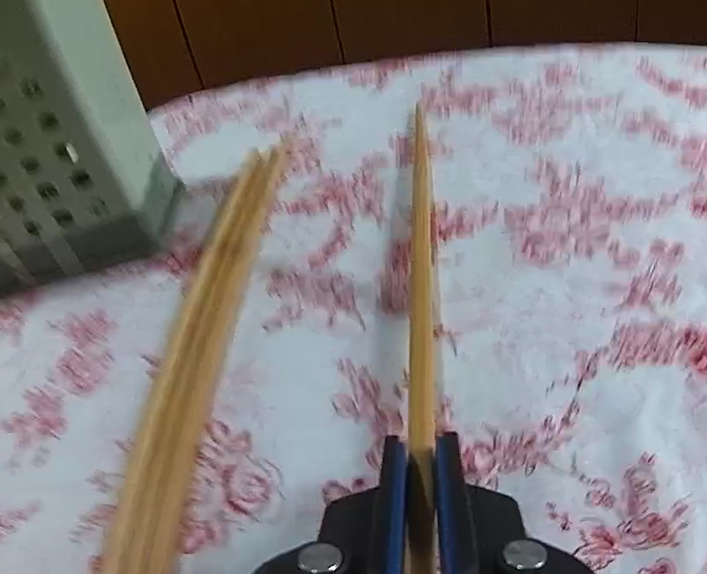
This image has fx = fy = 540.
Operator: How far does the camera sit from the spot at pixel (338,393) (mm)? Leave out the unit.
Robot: 157
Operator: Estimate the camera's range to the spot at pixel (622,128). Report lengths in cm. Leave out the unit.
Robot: 22.9
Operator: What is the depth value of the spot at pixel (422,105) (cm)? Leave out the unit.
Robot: 27.0
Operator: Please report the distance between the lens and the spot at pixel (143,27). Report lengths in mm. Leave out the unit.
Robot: 1205
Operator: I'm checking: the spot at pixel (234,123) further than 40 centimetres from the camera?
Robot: No
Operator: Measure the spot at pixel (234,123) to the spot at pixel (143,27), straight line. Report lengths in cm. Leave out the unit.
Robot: 118.0
